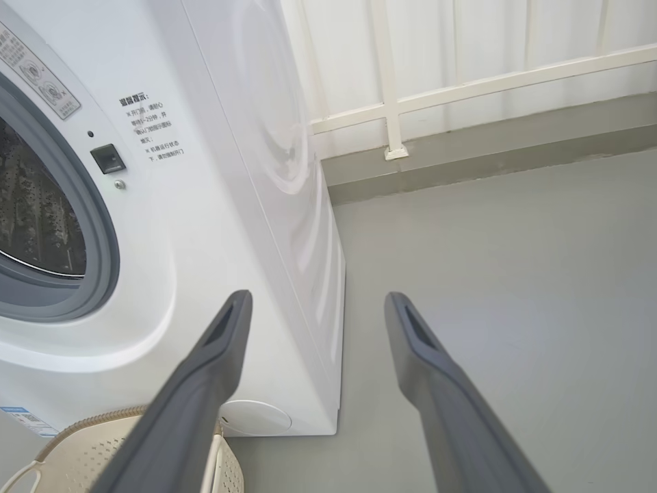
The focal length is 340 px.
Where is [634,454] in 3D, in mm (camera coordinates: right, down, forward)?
(342, 233, 372)

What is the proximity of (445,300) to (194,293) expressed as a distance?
477 mm

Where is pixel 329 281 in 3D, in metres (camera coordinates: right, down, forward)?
(0.002, 0.057, 0.547)

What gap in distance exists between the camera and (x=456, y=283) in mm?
662

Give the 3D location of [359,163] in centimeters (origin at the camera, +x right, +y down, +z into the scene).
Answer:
(9.5, -25.4, 102.1)

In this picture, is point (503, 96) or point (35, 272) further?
point (503, 96)

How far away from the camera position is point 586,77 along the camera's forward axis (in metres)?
0.951

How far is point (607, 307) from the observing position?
21.06 inches

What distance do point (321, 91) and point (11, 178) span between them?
28.86 inches

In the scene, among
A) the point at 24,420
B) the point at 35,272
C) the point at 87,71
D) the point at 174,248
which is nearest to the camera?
the point at 87,71

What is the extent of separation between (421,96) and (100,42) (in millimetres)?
878

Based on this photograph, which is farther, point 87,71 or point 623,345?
point 623,345

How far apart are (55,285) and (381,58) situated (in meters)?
0.859

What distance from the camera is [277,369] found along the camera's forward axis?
36.8 cm

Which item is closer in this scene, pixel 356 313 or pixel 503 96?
pixel 356 313

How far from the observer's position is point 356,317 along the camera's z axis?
64.9 centimetres

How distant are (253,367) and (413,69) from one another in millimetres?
878

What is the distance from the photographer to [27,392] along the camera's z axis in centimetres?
45.7

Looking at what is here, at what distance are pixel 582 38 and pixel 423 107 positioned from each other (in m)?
0.428

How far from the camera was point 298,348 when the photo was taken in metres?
0.351

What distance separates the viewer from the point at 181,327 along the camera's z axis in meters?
0.341

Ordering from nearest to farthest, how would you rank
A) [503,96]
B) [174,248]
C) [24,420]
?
[174,248], [24,420], [503,96]

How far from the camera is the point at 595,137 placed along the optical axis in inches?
34.59
